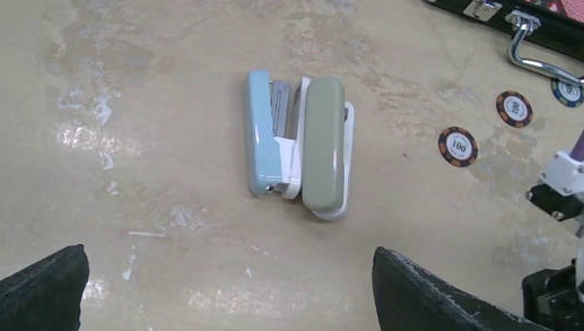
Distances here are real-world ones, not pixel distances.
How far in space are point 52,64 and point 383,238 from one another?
305 millimetres

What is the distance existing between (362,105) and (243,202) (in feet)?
0.48

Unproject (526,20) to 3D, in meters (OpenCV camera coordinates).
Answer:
(0.232, -0.143, 0.500)

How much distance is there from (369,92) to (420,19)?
4.40 inches

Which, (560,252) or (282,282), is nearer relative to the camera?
(282,282)

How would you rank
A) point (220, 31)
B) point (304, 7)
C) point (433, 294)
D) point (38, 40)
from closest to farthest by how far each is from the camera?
point (433, 294) < point (38, 40) < point (220, 31) < point (304, 7)

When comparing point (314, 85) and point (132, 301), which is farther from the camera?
point (314, 85)

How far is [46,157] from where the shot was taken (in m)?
0.35

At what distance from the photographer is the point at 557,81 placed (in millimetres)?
531

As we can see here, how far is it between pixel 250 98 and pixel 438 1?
24.4cm

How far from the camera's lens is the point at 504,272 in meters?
0.43

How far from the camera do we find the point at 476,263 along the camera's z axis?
428mm

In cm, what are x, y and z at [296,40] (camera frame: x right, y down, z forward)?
(0.3, -11.6, 45.4)

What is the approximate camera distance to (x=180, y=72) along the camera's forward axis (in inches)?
16.05

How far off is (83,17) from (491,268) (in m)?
0.41

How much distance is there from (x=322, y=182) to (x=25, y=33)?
0.27m

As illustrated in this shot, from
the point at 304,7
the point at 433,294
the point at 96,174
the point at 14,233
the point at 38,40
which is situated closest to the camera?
the point at 433,294

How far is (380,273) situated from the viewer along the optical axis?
140mm

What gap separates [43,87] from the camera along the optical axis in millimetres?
368

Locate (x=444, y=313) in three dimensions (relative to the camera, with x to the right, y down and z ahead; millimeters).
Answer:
(29, 29, 96)

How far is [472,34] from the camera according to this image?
0.52 meters

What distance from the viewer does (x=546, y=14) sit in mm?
505

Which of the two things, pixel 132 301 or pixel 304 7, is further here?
pixel 304 7
